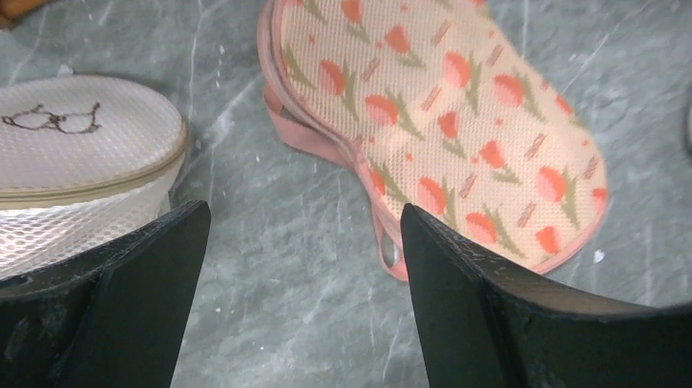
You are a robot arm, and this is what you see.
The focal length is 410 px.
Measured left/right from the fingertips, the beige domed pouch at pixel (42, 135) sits 16.2 cm left.
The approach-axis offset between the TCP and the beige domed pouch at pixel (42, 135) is 8.4 cm.
